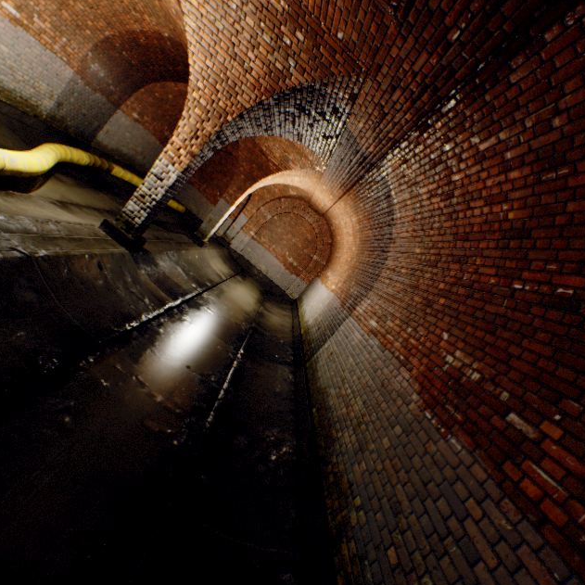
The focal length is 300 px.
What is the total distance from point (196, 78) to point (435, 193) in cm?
441

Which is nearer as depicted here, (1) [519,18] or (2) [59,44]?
(1) [519,18]

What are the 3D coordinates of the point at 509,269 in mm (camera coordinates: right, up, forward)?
(2095, 222, 2869)

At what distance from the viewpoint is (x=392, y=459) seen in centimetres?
291

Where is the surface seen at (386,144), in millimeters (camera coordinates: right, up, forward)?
(1448, 2292, 4598)

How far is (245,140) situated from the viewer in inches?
377

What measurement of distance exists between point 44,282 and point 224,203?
24.8 ft

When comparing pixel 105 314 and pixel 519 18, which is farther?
pixel 105 314

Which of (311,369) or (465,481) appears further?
(311,369)

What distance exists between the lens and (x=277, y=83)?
4.63 m

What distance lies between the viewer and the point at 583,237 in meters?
2.18

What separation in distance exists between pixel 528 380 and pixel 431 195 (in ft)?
9.77

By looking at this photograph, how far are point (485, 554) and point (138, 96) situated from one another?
1373 centimetres

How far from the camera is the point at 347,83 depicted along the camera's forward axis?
13.5 ft

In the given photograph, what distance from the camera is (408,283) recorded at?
5.03 m

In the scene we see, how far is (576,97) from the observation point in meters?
2.07

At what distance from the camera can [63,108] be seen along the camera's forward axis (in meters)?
8.54

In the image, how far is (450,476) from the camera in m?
2.32

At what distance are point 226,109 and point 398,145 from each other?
118 inches

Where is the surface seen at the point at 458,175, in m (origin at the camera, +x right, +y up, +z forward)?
(2.01, 1.42, 3.61)

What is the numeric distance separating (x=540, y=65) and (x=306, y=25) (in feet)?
9.29

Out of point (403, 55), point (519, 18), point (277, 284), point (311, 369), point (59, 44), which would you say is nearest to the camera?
point (519, 18)

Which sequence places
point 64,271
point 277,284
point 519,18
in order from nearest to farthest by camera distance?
point 519,18, point 64,271, point 277,284
